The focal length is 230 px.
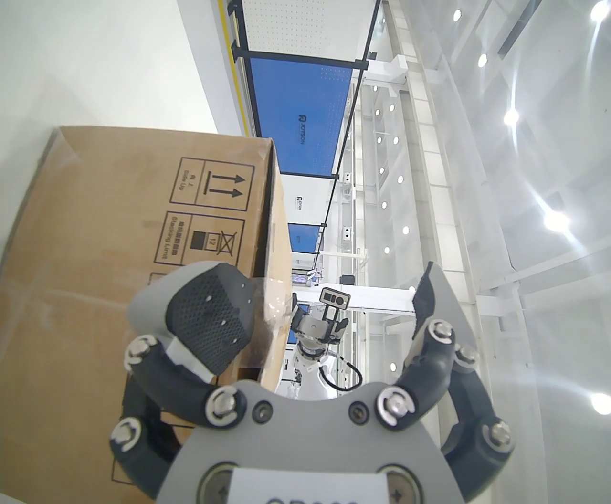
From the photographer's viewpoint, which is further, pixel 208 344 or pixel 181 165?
pixel 181 165

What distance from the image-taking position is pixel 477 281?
4742 mm

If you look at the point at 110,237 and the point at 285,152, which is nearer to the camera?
the point at 110,237

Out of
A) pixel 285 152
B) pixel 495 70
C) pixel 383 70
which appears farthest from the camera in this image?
pixel 383 70

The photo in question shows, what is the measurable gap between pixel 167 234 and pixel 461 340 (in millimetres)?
139

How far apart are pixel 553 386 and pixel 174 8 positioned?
5.493 metres

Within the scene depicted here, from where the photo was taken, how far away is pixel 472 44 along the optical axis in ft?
15.450

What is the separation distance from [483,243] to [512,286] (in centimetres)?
101.8

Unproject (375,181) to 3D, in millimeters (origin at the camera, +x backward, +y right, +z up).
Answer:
(-7155, 2003, 2214)

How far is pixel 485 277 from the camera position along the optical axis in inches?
179.72

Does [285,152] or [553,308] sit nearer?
[285,152]

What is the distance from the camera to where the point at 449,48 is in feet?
17.644

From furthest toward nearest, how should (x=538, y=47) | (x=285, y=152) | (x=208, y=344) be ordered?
(x=538, y=47), (x=285, y=152), (x=208, y=344)

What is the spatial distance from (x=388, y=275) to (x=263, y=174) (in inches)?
267.15

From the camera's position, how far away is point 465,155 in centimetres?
511.4

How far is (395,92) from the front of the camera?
6554 mm

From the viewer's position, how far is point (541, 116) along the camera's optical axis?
11.422 ft

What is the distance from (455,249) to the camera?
5070 mm

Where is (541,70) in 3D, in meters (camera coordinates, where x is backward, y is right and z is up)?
(-3.378, 3.919, 3.112)

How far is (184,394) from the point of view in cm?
6.5

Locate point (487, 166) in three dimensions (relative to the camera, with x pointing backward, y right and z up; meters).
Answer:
(-4.599, 3.656, 1.791)

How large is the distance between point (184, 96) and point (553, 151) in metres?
5.273

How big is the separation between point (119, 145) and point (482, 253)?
19.086 ft
